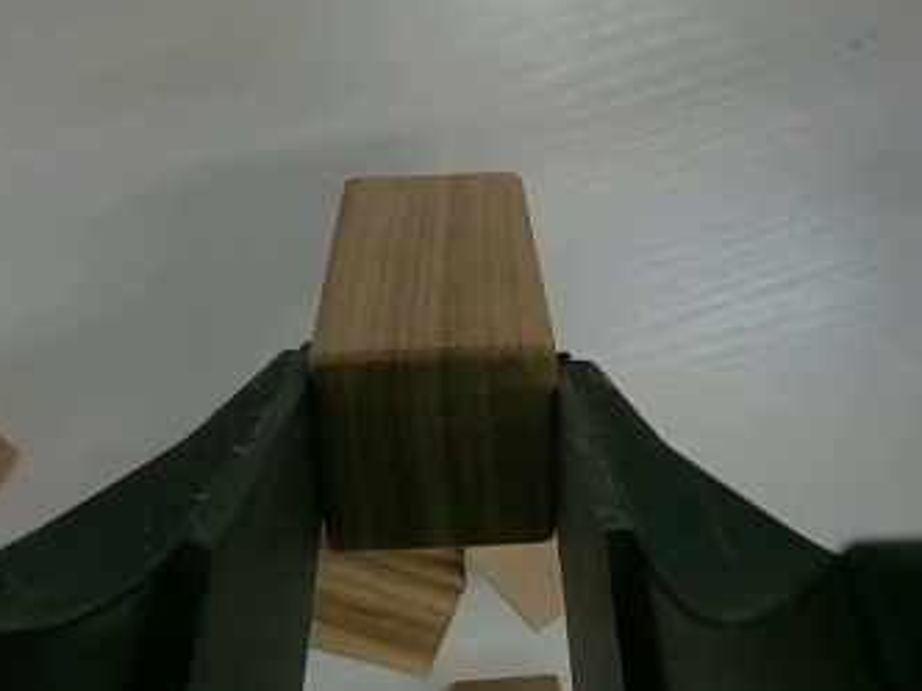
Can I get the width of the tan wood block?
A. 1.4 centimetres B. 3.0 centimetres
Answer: B.
